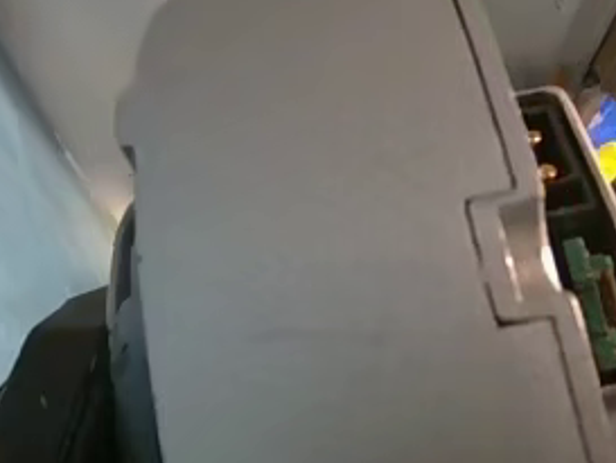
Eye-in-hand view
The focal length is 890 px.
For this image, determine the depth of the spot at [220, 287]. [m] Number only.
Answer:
0.069
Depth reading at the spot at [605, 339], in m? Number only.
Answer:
0.074
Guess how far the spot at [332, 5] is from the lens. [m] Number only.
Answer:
0.080
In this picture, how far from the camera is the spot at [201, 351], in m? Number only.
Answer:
0.068
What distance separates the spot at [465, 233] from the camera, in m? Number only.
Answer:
0.067
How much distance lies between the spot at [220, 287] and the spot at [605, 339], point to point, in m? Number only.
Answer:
0.032
